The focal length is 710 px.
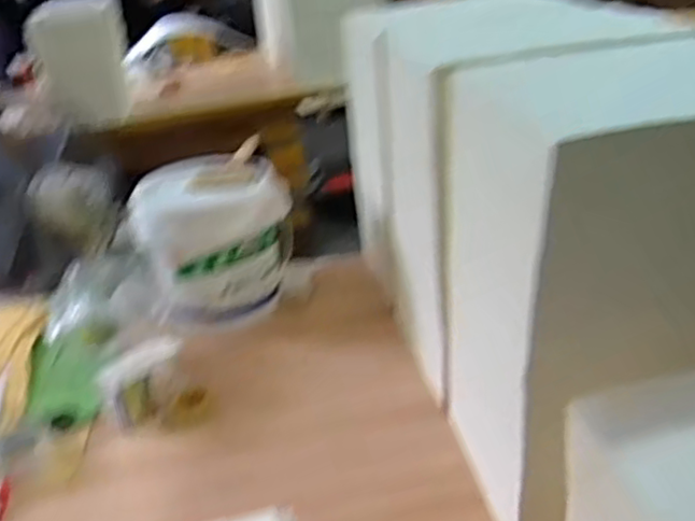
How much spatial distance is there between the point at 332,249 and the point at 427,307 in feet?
5.164

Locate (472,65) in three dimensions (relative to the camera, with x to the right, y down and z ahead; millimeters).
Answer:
(134, -209, 754)

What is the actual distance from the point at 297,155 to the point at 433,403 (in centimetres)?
188.9

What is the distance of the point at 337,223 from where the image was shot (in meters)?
2.486

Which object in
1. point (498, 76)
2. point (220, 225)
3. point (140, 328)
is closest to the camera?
point (498, 76)

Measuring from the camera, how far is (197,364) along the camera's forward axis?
109.2 centimetres

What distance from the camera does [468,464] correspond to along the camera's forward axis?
892 millimetres

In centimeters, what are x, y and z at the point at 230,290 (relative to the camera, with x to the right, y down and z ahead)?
(-19.8, 5.0, 119.7)

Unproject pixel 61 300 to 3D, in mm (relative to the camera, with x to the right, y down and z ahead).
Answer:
(-502, 71, 1240)

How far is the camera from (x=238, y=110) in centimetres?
257.0

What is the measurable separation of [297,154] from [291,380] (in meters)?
1.818

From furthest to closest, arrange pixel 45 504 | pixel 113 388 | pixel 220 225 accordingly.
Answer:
pixel 220 225, pixel 113 388, pixel 45 504

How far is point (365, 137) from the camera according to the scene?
53.35 inches

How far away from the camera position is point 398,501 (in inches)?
34.18

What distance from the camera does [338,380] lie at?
3.351 feet

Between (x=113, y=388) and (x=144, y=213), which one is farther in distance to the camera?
(x=144, y=213)

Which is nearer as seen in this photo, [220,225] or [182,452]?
[182,452]

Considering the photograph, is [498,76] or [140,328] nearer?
[498,76]

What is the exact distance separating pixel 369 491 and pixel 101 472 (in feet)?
1.228

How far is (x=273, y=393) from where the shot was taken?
40.60 inches

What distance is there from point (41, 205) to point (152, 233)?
1.087 ft

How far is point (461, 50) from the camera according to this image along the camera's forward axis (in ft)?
3.817

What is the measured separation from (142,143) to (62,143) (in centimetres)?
102.1
